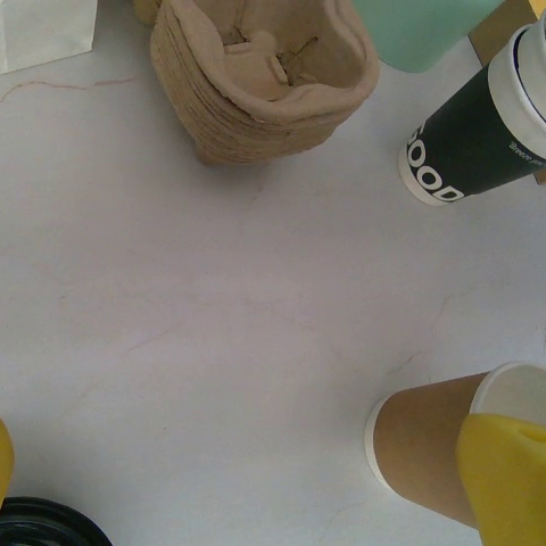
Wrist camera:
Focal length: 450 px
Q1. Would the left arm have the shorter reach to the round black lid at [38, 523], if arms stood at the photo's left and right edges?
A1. Yes.

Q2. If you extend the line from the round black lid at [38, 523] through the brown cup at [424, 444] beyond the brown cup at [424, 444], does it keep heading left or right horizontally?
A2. Right.

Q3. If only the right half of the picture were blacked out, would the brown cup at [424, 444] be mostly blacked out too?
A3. Yes.

